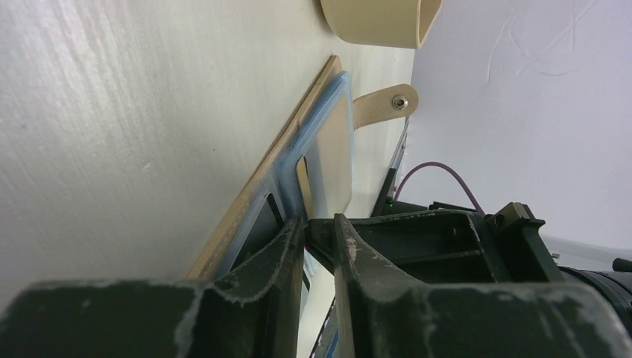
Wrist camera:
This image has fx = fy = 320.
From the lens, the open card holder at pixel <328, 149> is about 162 millimetres away.
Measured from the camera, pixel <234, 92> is 95 millimetres away.
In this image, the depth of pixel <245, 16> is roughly 93 millimetres.
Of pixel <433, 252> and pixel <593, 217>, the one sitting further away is pixel <593, 217>.
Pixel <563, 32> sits 525 millimetres from the camera.
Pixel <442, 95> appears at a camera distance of 647 millimetres.
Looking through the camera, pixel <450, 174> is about 729 millimetres away.
